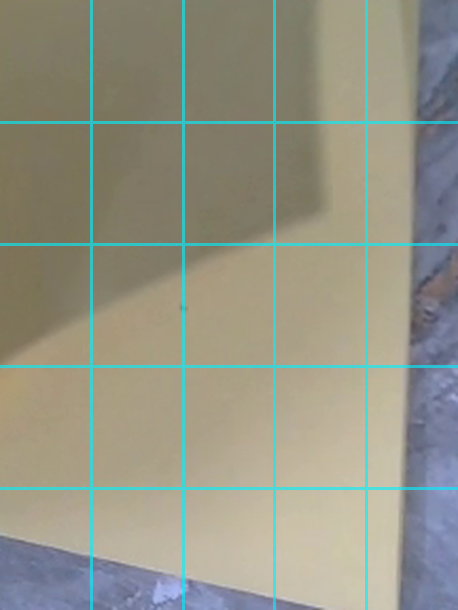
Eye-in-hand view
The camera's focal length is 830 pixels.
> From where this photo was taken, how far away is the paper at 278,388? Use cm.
7.3 centimeters
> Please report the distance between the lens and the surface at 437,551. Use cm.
8.0 centimeters
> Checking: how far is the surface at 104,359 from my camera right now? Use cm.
7.8 centimeters
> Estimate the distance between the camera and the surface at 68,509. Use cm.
9.4 centimeters
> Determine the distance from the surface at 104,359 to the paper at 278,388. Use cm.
1.7 centimeters
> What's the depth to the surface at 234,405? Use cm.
7.6 centimeters
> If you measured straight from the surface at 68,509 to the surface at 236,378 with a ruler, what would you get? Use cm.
3.3 centimeters
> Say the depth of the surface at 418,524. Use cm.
7.8 centimeters
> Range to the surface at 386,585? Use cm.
8.5 centimeters
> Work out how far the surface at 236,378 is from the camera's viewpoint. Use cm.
7.4 centimeters
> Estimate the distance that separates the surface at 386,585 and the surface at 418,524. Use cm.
1.0 centimeters
